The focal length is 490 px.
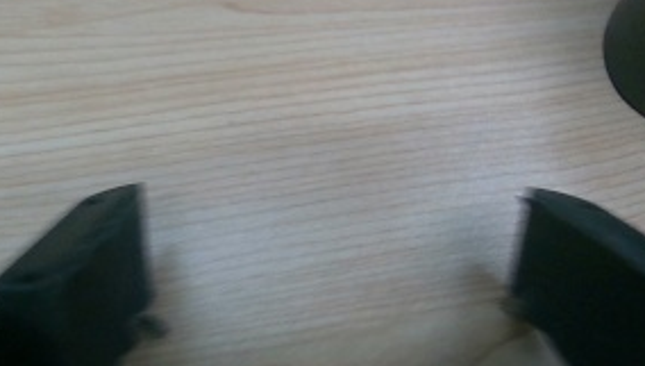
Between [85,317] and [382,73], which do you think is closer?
[85,317]

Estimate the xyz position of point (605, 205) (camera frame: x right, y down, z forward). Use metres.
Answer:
(0.064, 0.005, 0.116)

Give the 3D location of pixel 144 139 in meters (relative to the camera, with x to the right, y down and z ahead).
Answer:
(-0.043, -0.010, 0.116)

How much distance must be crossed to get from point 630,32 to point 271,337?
0.114 meters

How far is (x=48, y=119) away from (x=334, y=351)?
8.7 centimetres

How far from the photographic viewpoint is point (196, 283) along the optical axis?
100mm

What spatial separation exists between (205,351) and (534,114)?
3.78 inches

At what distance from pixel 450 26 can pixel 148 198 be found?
0.093m

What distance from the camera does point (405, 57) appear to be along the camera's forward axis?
0.133 meters

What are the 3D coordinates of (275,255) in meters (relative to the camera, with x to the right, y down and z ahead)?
(-0.010, 0.016, 0.104)

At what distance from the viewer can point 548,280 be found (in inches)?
3.24

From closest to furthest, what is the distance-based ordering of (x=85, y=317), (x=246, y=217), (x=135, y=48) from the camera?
1. (x=85, y=317)
2. (x=246, y=217)
3. (x=135, y=48)

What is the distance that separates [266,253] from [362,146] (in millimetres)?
35

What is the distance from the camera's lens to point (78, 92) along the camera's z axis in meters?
0.121

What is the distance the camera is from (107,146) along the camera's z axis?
11.4 cm

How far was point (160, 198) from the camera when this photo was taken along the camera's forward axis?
109mm

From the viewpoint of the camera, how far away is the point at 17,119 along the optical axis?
0.116 m

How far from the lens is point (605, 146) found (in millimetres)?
124

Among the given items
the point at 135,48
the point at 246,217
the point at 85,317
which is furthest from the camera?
the point at 135,48

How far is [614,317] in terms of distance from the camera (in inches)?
2.73

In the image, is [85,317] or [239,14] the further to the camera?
[239,14]

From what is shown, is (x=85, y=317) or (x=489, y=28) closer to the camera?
(x=85, y=317)

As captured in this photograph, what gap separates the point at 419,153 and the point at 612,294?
57mm
